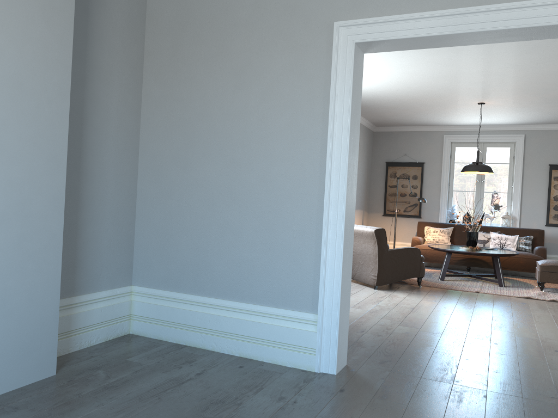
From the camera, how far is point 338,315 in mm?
3005

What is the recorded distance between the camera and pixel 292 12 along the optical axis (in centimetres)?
318

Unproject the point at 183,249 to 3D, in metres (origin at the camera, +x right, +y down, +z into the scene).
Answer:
(-0.69, 0.32, 3.51)

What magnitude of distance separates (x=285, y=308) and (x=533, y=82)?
486 centimetres

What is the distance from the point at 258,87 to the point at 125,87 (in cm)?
101

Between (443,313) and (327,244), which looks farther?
(443,313)

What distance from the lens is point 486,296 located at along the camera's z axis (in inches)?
241

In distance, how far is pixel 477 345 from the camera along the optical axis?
3.84 m

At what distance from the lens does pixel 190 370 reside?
294 centimetres

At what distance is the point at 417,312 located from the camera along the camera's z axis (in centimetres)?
497

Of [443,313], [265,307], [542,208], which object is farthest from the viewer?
[542,208]

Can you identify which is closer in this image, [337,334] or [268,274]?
[337,334]

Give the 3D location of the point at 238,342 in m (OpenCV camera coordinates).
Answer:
(-0.27, 0.92, 3.27)

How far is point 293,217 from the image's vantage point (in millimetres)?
3156

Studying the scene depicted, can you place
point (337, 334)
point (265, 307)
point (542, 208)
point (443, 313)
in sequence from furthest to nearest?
point (542, 208) > point (443, 313) > point (265, 307) > point (337, 334)

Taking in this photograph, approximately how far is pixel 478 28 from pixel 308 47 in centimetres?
102

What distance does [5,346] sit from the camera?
97.2 inches

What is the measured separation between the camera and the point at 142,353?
3210 millimetres

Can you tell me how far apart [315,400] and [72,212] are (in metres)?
1.93

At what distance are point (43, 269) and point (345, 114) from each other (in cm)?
197

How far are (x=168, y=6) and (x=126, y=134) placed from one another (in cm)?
101

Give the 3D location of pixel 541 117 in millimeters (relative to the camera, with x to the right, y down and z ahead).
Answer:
(4471, -1511, 8235)

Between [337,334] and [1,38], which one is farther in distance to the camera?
[337,334]
